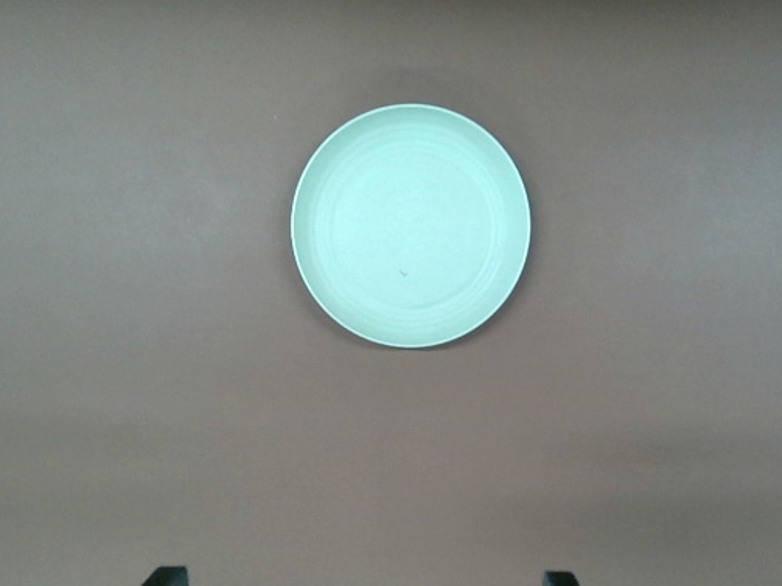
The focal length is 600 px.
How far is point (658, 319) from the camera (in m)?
0.586
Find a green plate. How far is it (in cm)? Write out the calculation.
Position in the image: (412, 221)
Opposite edges: (410, 104), (410, 347)
Span in the image = 347 − 104 = 243 px
True span ≈ 22.7 cm
Depth = focal length × true span ÷ span in the image = 600 × 22.7 ÷ 243 = 56.0 cm
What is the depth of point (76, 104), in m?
0.585
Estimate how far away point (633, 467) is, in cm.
60.3
